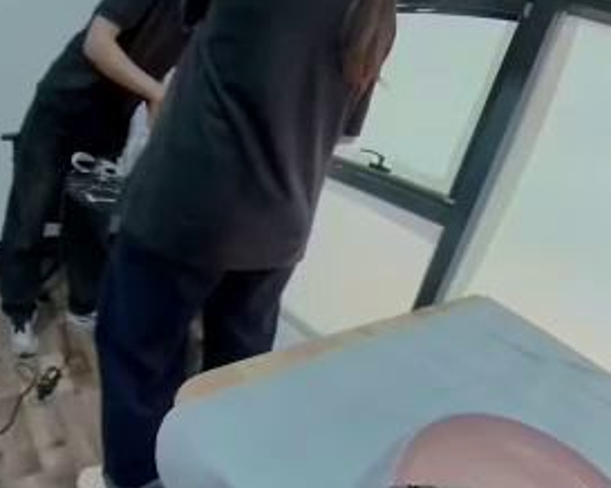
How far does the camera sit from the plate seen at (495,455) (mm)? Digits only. 234
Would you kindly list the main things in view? Two people, a cloth-covered table, a pink rounded object, a window, a cable on the floor
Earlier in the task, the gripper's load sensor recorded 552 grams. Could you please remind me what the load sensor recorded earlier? 552 grams
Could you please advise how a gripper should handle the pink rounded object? Grip its rim gently and keep it level
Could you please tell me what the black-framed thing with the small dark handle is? A window
